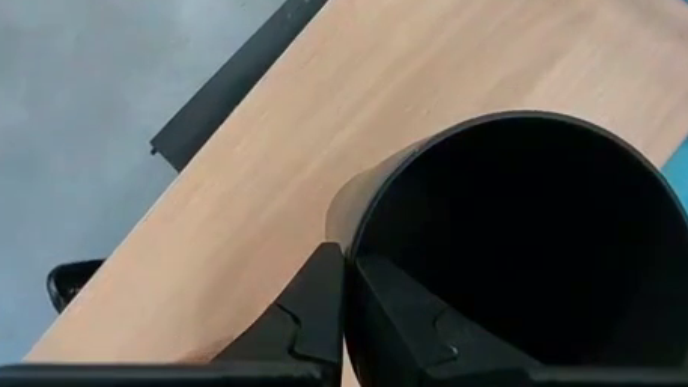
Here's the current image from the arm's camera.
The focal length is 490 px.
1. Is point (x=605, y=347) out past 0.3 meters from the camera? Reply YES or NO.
NO.
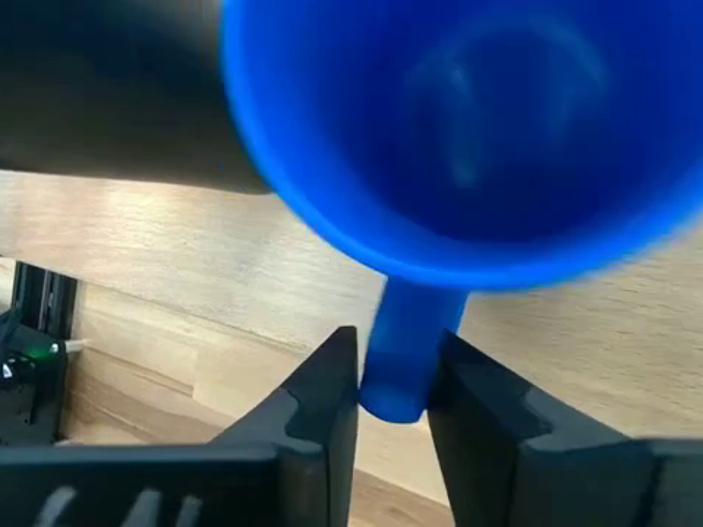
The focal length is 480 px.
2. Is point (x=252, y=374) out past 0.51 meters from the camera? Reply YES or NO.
NO.
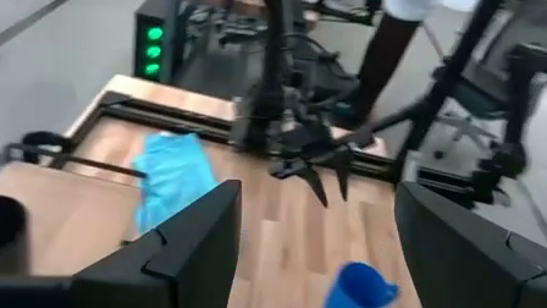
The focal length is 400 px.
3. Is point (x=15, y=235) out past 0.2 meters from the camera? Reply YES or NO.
YES.
